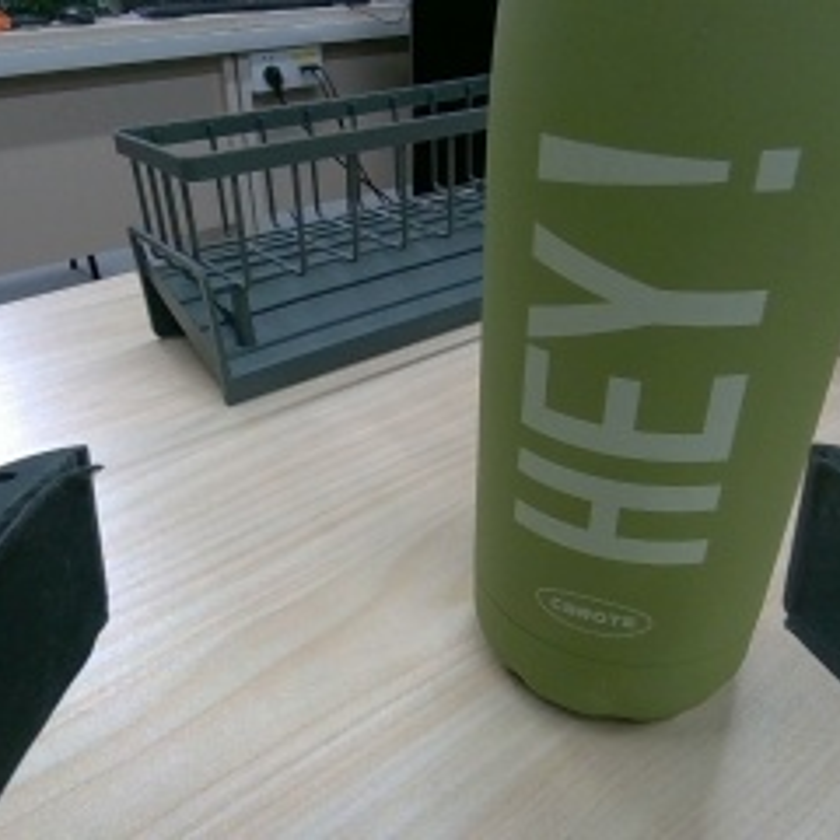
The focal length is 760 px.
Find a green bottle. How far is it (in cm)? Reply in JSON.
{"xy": [698, 117], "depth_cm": 10.8}
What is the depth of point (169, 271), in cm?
36.1
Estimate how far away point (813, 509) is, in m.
0.090
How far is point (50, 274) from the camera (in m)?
2.236
